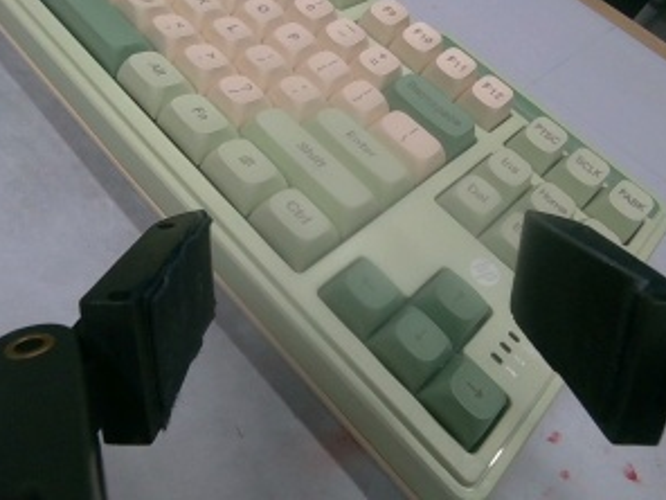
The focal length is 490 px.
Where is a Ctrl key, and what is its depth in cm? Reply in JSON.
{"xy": [291, 224], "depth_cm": 14.0}
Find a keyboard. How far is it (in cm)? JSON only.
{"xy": [289, 109], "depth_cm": 17.0}
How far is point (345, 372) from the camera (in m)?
0.127
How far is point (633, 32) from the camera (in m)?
0.413
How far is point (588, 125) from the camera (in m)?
0.277
